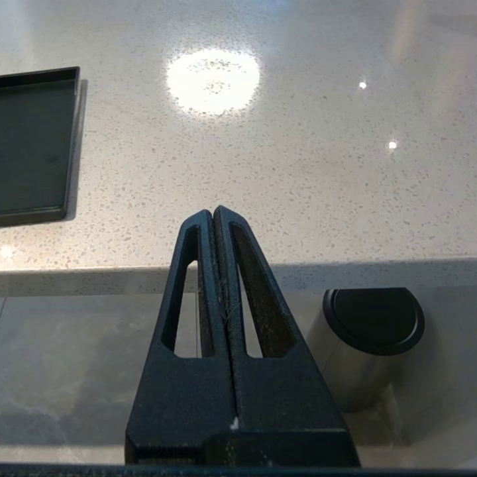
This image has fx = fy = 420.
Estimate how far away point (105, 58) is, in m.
0.53
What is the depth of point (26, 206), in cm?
36.2
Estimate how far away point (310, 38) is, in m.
0.53
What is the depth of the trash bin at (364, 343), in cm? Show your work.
Physical size ≈ 17.8 cm
Edges: (319, 316), (401, 366)
Size in pixels = √((401 − 319)² + (366 − 316)²) = 96 px
Distance from the camera = focal length × physical size / size in pixels = 420 × 17.8 / 96 = 77.9 cm
